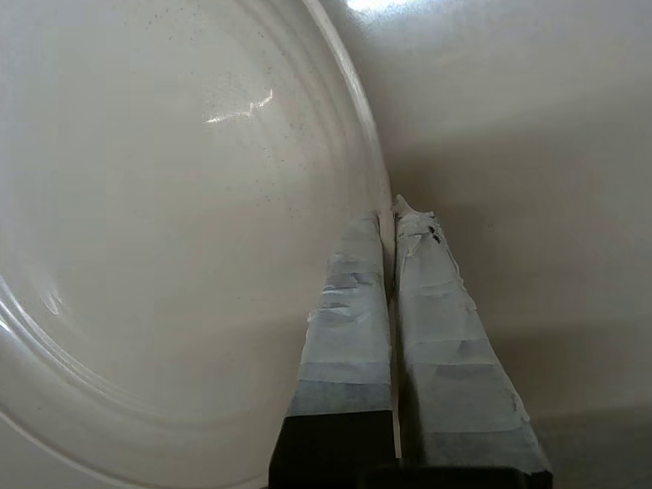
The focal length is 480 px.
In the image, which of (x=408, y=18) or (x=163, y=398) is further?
(x=163, y=398)

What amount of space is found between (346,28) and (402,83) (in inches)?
0.98

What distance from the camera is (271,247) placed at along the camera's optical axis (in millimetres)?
177

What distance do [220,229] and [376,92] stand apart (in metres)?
0.074

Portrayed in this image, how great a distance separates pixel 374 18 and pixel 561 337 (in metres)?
0.128

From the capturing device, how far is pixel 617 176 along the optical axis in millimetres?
151

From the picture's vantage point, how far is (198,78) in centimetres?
16.1

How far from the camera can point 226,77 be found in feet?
0.520

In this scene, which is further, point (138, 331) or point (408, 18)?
point (138, 331)

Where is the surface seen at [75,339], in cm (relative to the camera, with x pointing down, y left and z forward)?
(4.1, 10.7, 21.2)

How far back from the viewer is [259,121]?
0.162 m

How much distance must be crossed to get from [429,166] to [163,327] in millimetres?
124

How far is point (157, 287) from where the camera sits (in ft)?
0.645

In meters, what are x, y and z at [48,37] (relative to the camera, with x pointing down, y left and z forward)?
(-0.070, 0.094, 0.168)

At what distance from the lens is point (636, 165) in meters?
0.149

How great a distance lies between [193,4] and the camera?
152mm

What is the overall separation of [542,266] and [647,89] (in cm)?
6.4

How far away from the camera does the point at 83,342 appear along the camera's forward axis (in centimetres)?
21.2

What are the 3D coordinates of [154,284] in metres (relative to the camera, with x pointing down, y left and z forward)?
(0.016, 0.068, 0.197)

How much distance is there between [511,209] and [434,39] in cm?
6.1
